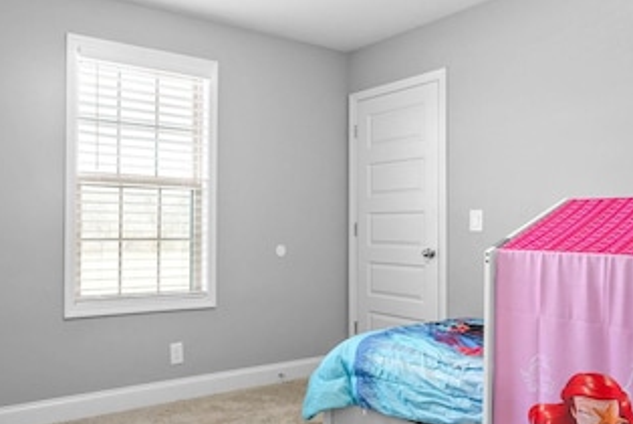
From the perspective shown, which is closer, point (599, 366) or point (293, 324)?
point (599, 366)

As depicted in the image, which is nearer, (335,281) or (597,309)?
(597,309)

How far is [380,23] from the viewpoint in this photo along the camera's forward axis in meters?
4.03

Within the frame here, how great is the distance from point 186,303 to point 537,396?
2.17 meters

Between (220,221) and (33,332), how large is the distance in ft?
4.59

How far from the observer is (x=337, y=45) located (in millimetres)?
4455

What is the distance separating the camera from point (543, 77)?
3.53 meters

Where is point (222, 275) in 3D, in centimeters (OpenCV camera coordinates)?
(-66, 43, 379)

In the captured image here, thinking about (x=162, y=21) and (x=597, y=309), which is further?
(x=162, y=21)

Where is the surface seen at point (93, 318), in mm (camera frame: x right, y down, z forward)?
(-1318, 624, 3152)

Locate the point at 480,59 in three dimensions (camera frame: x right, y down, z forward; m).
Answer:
(0.97, -0.94, 3.80)

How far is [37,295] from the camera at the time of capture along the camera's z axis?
2931 mm

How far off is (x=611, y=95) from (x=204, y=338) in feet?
8.78

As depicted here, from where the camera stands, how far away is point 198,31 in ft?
12.2

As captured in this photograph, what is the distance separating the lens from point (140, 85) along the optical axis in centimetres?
342

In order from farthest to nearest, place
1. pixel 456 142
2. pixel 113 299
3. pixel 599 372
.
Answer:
pixel 456 142 → pixel 113 299 → pixel 599 372

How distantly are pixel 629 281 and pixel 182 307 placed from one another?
2.45 metres

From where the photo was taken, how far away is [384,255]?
432cm

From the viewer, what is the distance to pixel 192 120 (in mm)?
3686

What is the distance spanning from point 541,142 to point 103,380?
114 inches

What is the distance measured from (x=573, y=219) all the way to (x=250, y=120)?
221 cm

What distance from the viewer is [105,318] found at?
3208 millimetres

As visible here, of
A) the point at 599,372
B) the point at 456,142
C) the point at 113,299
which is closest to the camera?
the point at 599,372
